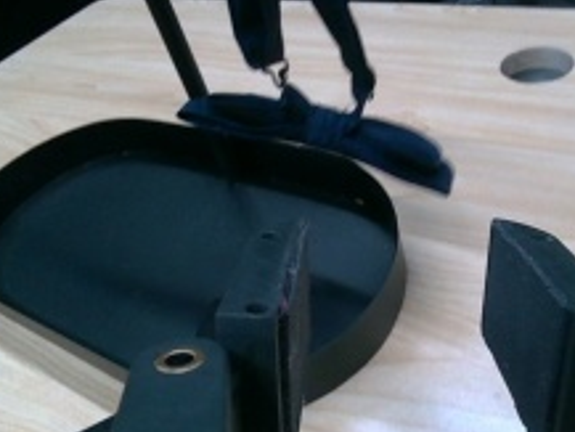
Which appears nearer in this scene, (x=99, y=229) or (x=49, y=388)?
(x=49, y=388)

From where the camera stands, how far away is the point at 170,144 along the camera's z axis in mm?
408

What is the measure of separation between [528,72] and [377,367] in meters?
0.28

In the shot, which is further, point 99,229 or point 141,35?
point 141,35

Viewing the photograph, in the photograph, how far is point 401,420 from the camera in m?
0.23

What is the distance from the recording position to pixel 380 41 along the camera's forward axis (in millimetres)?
472

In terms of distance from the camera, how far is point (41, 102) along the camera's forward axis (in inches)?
21.90

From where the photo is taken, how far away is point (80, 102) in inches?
21.05

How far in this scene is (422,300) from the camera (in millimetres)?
268

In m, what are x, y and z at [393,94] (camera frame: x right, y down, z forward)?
(0.076, -0.087, 0.410)

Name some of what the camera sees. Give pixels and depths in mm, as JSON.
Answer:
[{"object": "dark blue fabric strap", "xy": [321, 128], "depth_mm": 260}]

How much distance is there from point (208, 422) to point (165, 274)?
27.7cm

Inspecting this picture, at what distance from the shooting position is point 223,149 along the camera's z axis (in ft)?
1.18

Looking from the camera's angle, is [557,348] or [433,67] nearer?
[557,348]

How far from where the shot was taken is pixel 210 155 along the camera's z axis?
385 millimetres

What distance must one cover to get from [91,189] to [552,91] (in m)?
0.32

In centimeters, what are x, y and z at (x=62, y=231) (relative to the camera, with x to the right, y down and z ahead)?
(-14.4, 1.1, 38.9)

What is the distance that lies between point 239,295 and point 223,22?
547 mm
